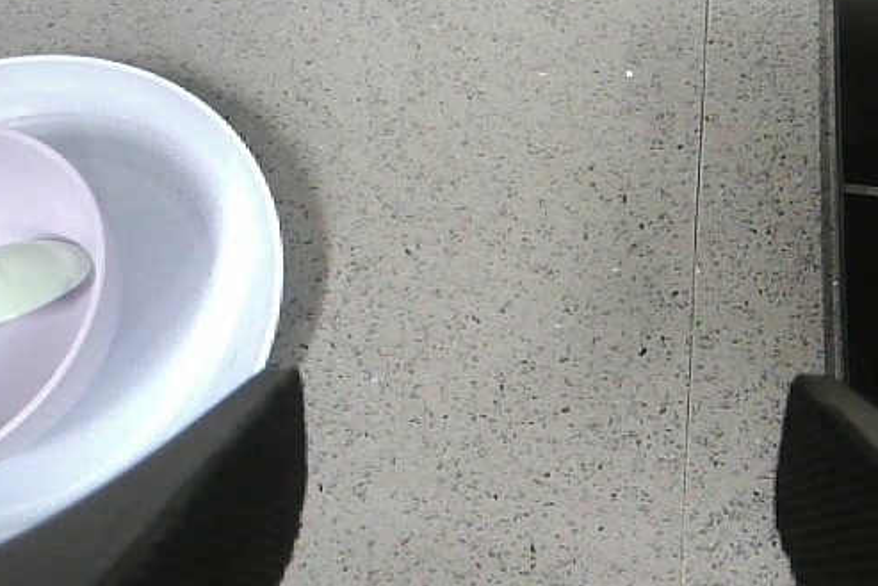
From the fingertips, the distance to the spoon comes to 11.6 in.
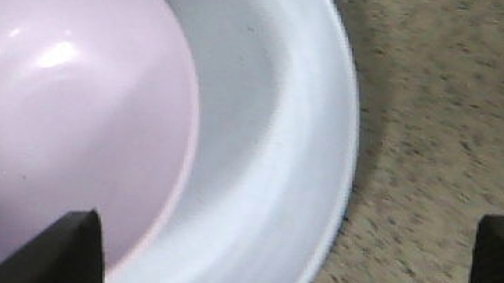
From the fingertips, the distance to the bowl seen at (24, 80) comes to 8.1 in.
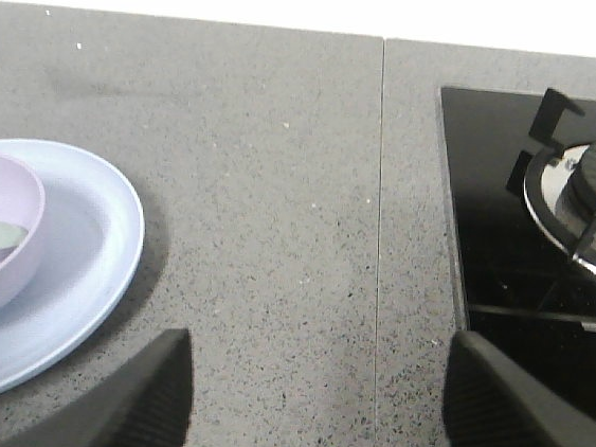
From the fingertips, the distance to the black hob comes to 11.4 in.
